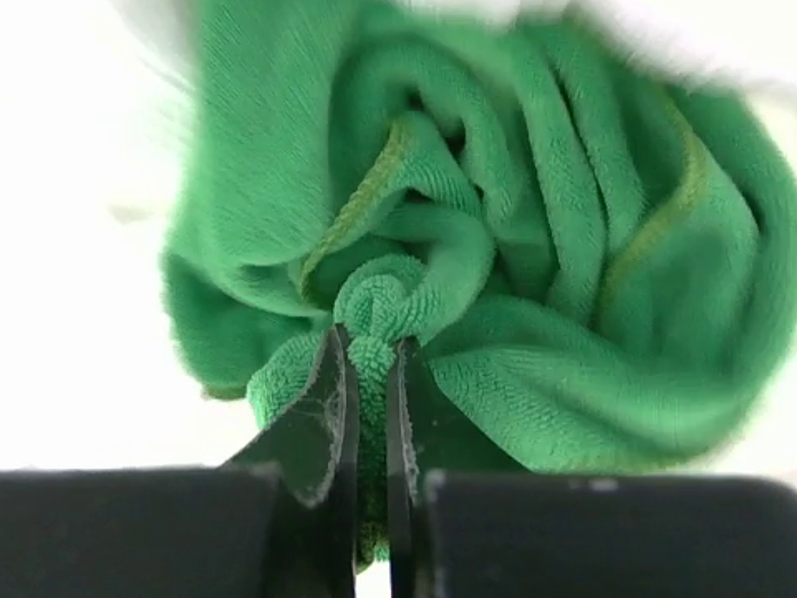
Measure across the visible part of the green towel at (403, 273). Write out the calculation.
Physical size ≈ 15.4 cm
Opposite edges: (174, 219), (778, 362)
Size in the image = √((778 − 174)² + (362 − 219)²) = 621 px
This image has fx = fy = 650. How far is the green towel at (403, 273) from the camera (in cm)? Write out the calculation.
Depth = focal length × physical size ÷ size in the image = 650 × 15.4 ÷ 621 = 16.1 cm
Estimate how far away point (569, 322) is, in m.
0.157
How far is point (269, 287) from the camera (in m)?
0.170
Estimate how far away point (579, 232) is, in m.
0.156
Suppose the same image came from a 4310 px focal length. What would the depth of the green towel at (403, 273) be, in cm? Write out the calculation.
Depth = focal length × physical size ÷ size in the image = 4310 × 15.4 ÷ 621 = 106.9 cm
